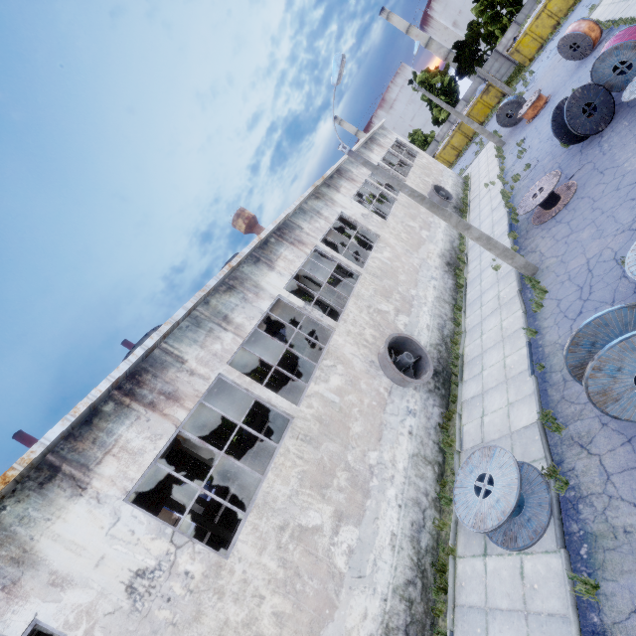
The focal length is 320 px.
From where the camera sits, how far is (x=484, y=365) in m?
12.0

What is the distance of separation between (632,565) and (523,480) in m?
2.59

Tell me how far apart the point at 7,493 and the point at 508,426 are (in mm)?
12044

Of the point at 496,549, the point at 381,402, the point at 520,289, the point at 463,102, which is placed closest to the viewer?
the point at 496,549

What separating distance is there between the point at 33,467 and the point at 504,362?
13241 millimetres

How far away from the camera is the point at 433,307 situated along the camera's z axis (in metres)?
16.1

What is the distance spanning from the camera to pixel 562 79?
2220cm

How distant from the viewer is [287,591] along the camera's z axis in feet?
23.4

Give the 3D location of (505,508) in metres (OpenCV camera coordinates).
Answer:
(4.06, 4.13, 6.89)

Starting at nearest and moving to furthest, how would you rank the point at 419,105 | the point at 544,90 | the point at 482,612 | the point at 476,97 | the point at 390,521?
the point at 482,612
the point at 390,521
the point at 544,90
the point at 476,97
the point at 419,105

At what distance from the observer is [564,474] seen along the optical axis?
23.2ft

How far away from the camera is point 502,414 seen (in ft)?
32.0

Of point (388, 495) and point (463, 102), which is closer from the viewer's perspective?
point (388, 495)

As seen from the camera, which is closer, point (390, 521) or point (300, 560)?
point (300, 560)

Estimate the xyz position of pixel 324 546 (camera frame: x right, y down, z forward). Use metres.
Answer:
(0.16, 5.70, 7.95)

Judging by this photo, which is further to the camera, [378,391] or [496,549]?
[378,391]

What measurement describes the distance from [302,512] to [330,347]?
541 cm

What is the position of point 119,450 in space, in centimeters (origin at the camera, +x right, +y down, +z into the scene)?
(-461, 309, 740)

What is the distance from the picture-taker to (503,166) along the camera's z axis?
2262 centimetres

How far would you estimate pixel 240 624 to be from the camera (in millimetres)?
6520

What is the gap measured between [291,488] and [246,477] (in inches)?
121

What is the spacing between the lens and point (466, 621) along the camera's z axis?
7227 millimetres

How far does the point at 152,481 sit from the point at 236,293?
18.6 m
